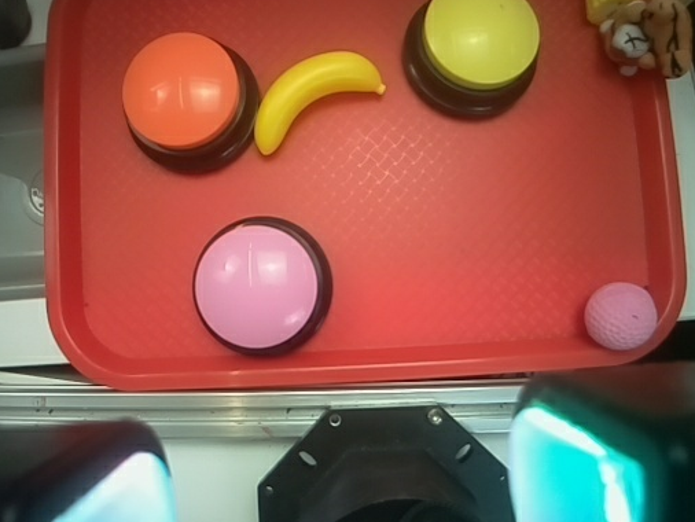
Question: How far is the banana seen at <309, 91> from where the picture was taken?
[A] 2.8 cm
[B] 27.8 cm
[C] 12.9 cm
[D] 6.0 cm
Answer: B

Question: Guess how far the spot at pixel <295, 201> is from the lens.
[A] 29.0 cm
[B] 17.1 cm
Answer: A

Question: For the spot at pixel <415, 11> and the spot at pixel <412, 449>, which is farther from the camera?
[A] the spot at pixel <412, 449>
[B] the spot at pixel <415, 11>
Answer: B

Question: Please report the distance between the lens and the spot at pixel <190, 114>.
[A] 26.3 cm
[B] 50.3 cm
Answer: A

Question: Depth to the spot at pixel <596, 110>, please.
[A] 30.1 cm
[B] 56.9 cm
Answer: A

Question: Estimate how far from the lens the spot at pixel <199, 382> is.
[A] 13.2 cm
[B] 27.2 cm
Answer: B

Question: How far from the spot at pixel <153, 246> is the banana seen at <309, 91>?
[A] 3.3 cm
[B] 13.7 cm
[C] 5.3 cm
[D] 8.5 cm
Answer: B

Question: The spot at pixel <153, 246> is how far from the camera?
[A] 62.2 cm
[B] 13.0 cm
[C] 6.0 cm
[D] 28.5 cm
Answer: D

